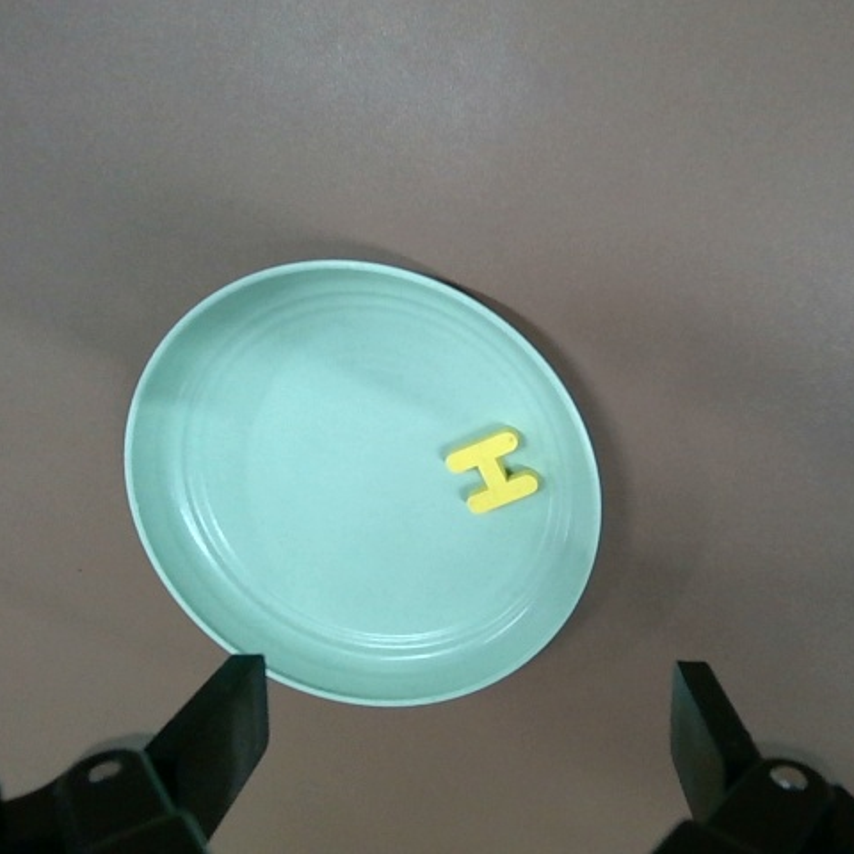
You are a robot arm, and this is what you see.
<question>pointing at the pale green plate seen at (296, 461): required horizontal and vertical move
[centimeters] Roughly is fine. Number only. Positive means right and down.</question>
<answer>[-9, -4]</answer>
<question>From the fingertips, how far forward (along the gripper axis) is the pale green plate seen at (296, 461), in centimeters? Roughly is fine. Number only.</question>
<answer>14</answer>
